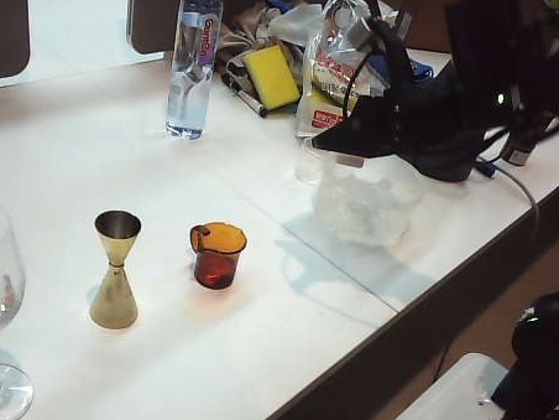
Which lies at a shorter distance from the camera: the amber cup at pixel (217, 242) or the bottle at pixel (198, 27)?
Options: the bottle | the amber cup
the amber cup
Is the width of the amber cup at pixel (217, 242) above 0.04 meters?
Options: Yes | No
Yes
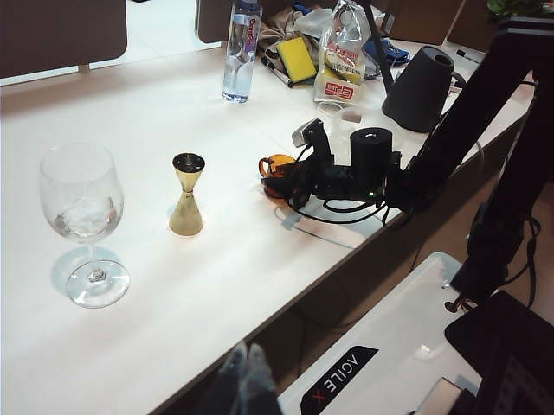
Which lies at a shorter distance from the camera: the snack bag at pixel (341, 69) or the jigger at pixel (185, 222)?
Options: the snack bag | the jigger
the jigger
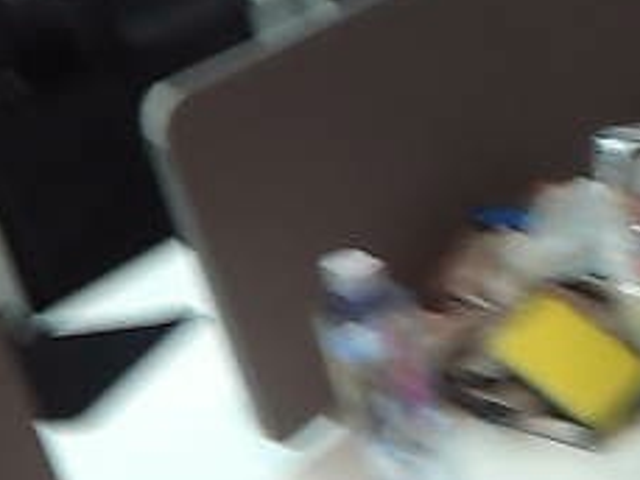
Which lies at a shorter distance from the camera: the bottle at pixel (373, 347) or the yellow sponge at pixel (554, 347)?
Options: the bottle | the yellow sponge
the bottle
